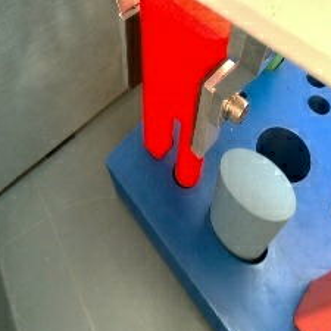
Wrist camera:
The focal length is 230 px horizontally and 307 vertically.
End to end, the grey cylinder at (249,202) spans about 5 cm.
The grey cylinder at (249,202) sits 12 cm from the camera.
